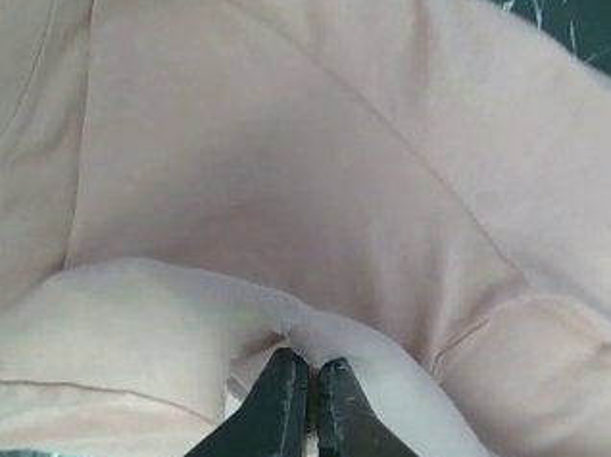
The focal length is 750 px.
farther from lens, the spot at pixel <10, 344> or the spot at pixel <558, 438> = spot at pixel <558, 438>
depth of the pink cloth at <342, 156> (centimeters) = 31.1
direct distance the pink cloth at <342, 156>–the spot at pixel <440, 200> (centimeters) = 4.9
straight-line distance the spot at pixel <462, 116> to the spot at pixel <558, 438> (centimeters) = 16.0
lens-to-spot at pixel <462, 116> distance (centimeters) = 32.3
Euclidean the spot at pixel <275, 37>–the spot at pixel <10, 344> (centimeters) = 15.6
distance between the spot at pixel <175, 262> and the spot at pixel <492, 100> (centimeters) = 15.2
